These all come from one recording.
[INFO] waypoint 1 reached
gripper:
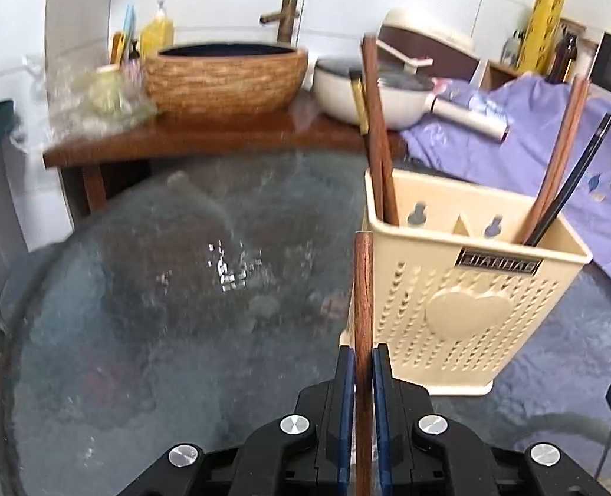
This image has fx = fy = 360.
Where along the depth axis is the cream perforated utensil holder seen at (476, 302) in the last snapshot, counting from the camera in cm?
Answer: 19.6 cm
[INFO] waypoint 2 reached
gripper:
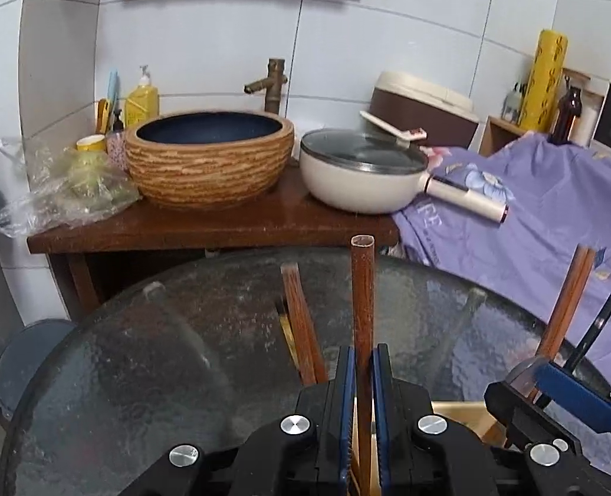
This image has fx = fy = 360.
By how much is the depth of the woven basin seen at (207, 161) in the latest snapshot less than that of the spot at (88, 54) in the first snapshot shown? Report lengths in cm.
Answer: 11.1 cm
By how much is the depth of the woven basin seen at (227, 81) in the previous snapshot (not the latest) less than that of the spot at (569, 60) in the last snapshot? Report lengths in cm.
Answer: 22.8 cm
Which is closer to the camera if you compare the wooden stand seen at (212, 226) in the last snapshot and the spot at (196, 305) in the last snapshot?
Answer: The spot at (196, 305) in the last snapshot
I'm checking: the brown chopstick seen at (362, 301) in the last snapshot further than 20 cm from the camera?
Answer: No
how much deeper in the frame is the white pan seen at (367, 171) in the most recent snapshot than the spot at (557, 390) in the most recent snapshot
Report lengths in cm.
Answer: 52.5 cm
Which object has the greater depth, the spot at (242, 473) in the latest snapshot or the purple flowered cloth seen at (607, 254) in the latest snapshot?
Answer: The purple flowered cloth seen at (607, 254) in the latest snapshot
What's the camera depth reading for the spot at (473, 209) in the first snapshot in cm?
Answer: 23.3 cm
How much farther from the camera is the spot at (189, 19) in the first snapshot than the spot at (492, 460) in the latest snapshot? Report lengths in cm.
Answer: 82.0 cm
